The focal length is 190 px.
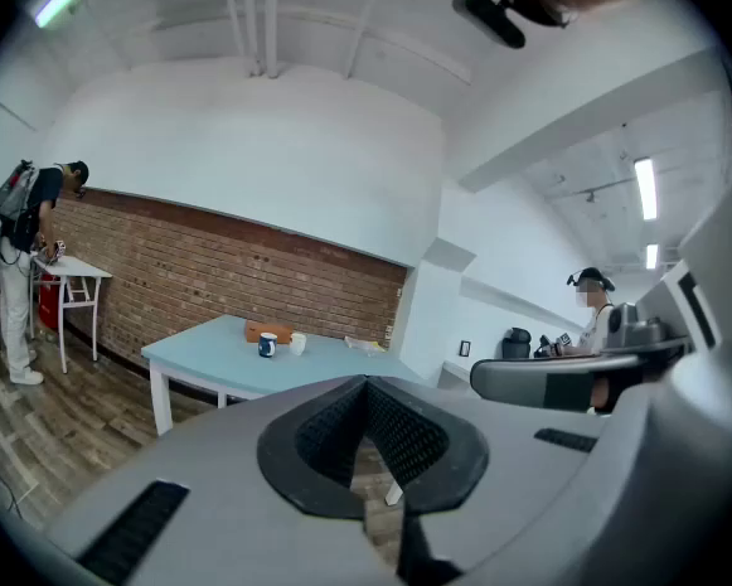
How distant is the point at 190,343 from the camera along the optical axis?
57.6 cm

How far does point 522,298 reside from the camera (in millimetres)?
1768

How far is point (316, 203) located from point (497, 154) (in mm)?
1251

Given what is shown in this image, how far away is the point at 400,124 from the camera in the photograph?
1.30 m

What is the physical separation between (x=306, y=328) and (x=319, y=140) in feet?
4.49

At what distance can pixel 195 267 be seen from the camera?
1.05 metres

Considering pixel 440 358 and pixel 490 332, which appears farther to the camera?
pixel 490 332

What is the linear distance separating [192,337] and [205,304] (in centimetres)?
59.2

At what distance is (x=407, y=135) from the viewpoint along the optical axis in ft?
4.34

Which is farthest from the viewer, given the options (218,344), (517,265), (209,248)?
(517,265)

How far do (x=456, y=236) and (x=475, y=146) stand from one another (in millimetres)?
765

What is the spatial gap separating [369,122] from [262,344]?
5.704 feet

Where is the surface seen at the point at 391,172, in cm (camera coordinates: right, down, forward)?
(19.7, -91.5, 128.4)

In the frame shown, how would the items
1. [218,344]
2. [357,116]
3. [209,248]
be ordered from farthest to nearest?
[357,116]
[209,248]
[218,344]

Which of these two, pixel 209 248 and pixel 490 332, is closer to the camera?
pixel 209 248

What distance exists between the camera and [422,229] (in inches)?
54.07

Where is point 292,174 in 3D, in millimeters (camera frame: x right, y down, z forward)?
(-484, -792, 1089)

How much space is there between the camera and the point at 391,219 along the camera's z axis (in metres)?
1.30

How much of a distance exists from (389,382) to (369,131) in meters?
1.74

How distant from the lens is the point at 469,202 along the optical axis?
1.26 metres

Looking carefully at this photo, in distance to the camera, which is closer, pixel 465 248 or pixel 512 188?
pixel 465 248

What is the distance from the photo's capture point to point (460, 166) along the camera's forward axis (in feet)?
4.11

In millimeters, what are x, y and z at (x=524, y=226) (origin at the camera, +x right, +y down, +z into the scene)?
(1859, -762, 1789)
